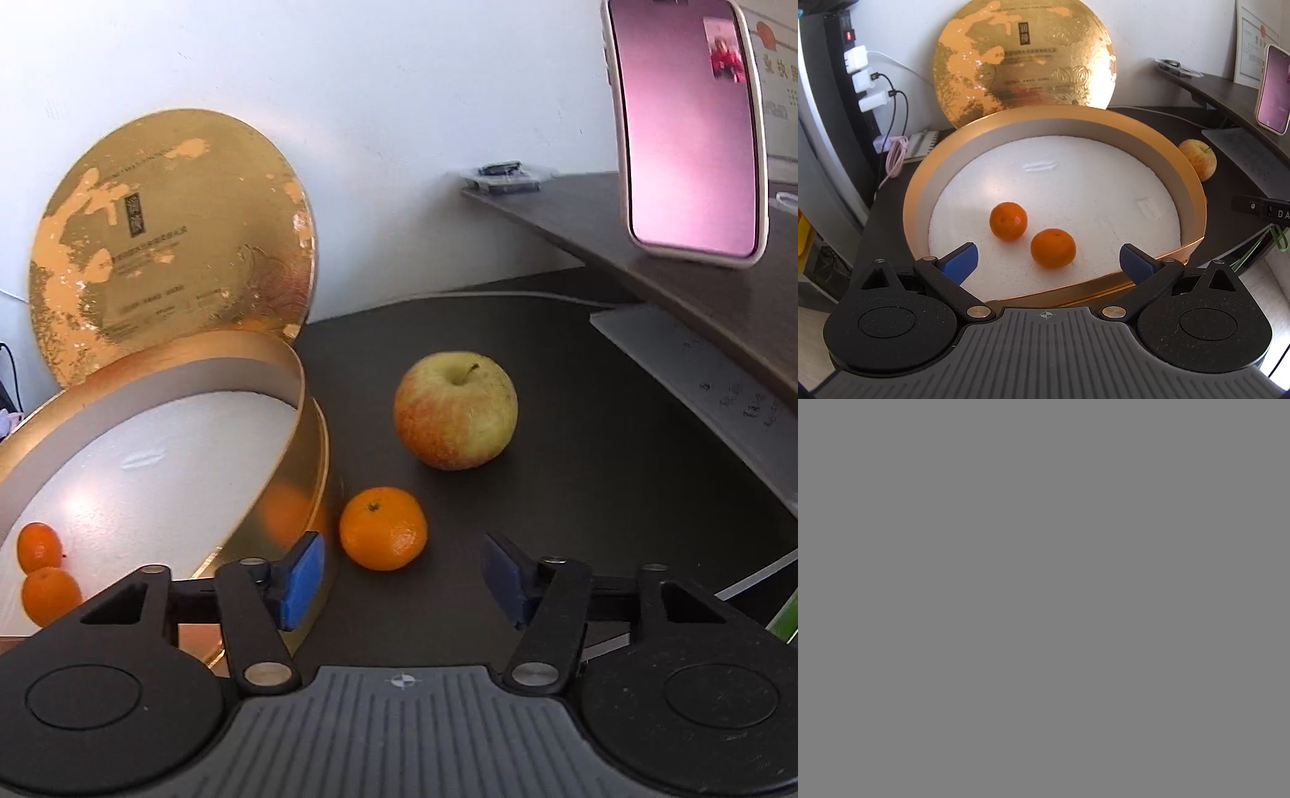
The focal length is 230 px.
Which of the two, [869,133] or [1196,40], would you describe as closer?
[869,133]

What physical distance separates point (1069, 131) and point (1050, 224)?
0.20m

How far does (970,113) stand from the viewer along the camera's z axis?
0.39 metres

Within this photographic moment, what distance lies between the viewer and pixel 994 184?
335 millimetres

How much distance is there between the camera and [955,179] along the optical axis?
34.6cm

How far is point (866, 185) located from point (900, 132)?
0.16m

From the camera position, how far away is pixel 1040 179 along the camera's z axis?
0.34 metres

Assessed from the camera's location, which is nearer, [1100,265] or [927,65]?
[1100,265]

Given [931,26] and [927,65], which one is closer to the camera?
[931,26]

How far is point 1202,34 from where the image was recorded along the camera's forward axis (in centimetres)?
44.2

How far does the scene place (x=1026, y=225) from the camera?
0.26m

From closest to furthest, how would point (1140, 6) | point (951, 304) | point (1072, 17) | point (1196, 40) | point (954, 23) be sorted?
point (951, 304) → point (954, 23) → point (1072, 17) → point (1140, 6) → point (1196, 40)

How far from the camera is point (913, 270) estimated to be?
84mm

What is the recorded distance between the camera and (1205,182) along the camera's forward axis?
35.0 cm

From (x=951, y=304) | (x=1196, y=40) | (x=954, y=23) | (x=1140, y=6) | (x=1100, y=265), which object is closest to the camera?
(x=951, y=304)

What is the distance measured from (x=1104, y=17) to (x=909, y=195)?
52.9 cm

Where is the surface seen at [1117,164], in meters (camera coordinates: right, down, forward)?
(0.111, -0.046, 0.361)

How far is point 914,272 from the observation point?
0.08 metres

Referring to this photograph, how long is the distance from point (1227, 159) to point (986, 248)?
52.2 cm

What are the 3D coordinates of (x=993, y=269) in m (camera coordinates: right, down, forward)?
(-0.062, 0.086, 0.238)

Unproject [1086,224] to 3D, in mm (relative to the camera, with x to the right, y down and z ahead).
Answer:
(46, 39, 281)

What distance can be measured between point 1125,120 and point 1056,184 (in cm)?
15.8

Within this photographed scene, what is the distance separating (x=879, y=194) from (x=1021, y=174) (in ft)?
0.93
